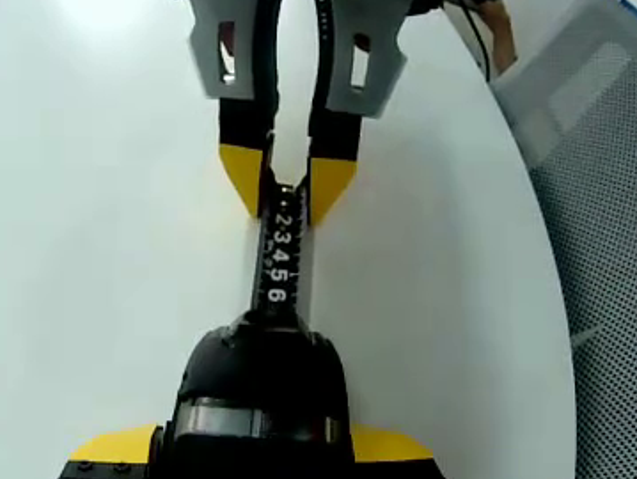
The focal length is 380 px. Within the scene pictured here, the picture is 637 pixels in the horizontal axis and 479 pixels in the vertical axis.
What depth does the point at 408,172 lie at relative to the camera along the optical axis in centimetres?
23.4

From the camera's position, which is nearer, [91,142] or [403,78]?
[91,142]

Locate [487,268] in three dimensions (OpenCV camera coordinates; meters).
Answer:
(0.099, 0.016, 0.203)

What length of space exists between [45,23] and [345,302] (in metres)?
0.490

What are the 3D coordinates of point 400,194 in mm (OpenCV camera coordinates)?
(50, -27, 223)

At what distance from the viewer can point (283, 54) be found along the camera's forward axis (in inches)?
11.55

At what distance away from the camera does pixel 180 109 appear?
244mm

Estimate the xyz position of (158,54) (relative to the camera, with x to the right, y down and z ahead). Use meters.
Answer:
(-0.137, -0.167, 0.283)

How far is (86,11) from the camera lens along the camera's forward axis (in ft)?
1.111

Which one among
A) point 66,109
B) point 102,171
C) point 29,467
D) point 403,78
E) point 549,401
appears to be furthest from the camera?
point 403,78

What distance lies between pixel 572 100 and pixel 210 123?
0.971 feet

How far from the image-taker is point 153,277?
0.579 ft

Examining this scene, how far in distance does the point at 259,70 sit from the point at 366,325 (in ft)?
0.416

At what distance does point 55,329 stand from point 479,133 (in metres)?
0.312

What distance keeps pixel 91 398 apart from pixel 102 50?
0.314 m

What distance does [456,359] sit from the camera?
6.82 inches

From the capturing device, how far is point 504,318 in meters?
0.188

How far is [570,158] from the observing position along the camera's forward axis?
9.93 inches

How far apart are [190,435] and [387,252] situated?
148 millimetres

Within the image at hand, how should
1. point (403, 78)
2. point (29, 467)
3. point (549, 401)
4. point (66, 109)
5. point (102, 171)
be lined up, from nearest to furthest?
point (29, 467), point (549, 401), point (102, 171), point (66, 109), point (403, 78)

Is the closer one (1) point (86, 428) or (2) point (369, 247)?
(1) point (86, 428)

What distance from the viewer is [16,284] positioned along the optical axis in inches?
6.33

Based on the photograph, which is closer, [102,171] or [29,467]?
[29,467]
